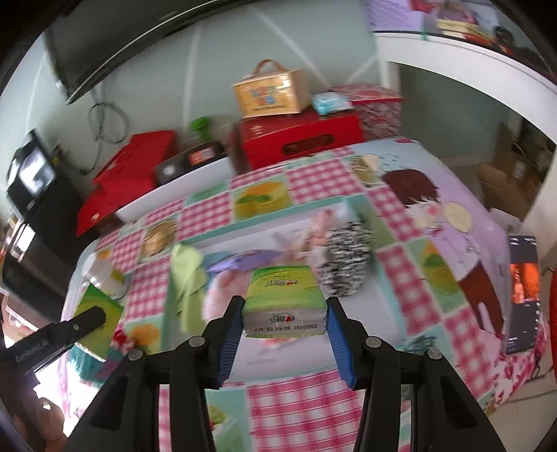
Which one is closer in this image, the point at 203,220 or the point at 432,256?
the point at 432,256

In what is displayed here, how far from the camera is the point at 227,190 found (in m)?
0.447

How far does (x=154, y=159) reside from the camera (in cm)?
51.3

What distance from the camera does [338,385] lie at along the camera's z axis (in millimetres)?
188

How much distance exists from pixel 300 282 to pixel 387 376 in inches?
3.08

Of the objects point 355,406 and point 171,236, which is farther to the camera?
point 171,236

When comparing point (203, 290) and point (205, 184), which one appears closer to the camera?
point (203, 290)

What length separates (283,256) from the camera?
0.891ft

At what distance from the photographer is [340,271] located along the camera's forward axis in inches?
9.24

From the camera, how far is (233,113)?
0.652 meters

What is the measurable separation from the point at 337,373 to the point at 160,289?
0.314 meters

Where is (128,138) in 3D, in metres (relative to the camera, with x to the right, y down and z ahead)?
(-0.610, -0.421, 0.605)

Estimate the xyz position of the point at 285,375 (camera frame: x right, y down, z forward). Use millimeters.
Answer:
(3, 146, 207)

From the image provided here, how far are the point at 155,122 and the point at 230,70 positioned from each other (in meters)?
0.335

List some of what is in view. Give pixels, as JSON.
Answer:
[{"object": "phone", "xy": [522, 289]}]

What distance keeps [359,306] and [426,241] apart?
0.472 feet

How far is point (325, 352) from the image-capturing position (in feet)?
0.699

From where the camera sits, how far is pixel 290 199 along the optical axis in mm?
381
